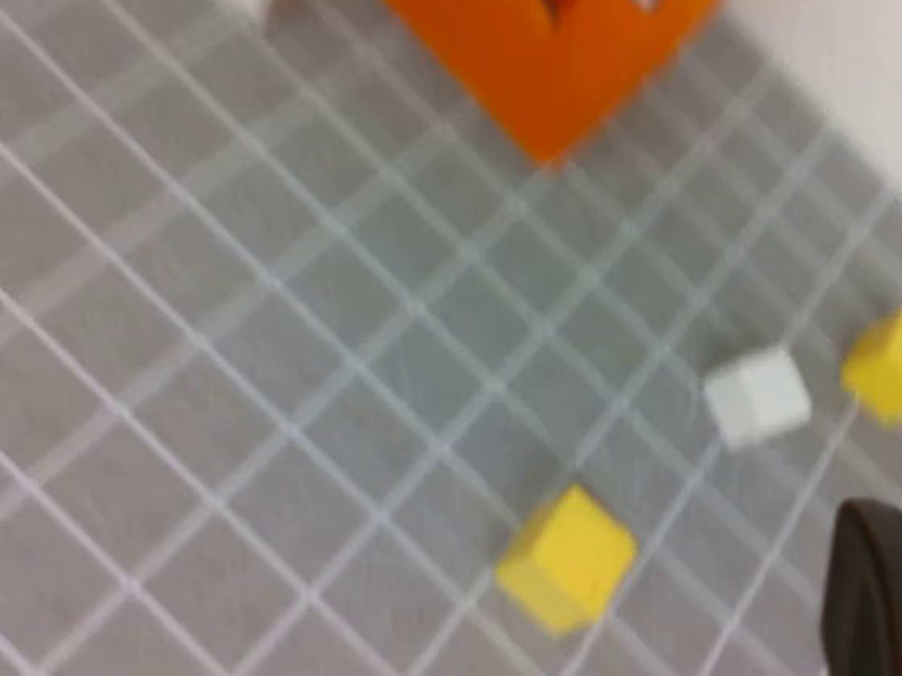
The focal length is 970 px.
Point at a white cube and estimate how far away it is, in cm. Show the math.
Pixel: (755, 394)
Edges: (712, 416), (801, 378)
Size in pixels = √((801 - 712)² + (416 - 378)²) = 97 px
Real size ≈ 4.5 cm
Distance = focal length · real size / size in pixels = 970 · 4.5 / 97 = 45.0 cm
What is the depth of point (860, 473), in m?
0.495
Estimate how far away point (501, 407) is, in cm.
42.3
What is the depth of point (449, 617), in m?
0.379
